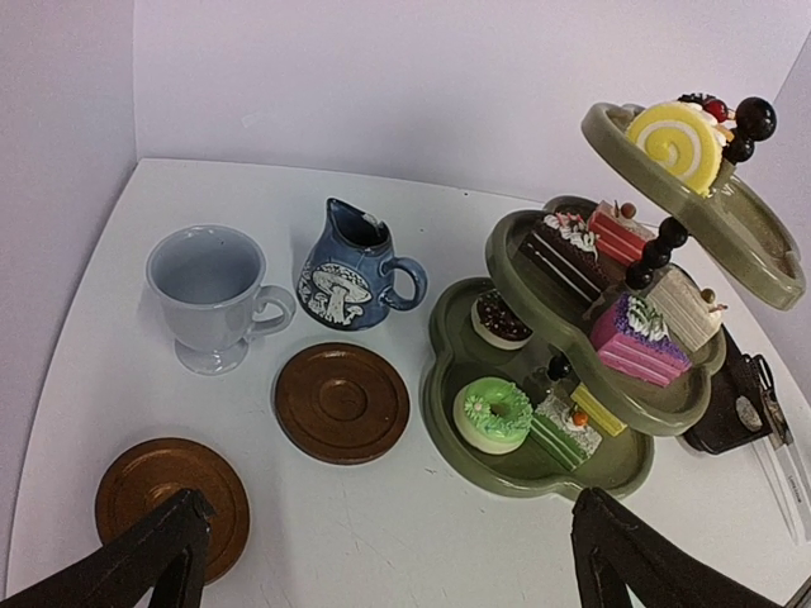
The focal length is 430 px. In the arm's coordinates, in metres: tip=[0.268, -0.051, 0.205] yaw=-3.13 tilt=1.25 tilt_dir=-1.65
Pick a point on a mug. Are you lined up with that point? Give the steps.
Mug: pixel (204, 269)
Spot straight below the gripper: (309, 597)
Offset right in the picture ≈ -0.117 m
Offset up in the picture ≈ 0.216 m
Picture right, in the arm's axes = (cos(yaw), sin(yaw)) = (cos(-3.13), sin(-3.13)) = (-1.000, -0.012)
Picture up, in the arm's axes = (-sin(yaw), cos(yaw)) = (0.012, -1.000)
Move = offset right × picture right + offset up × picture up = -0.117 × (-1.000, -0.012) + 0.216 × (0.012, -1.000) = (0.120, -0.215) m
Goal = tip + move = (0.268, -0.051) + (0.120, -0.215) = (0.388, -0.266) m
Distance to move = √(0.120² + (-0.215)²) = 0.246 m
Lined up (within 0.02 m)? 0.246 ≥ 0.02, so no
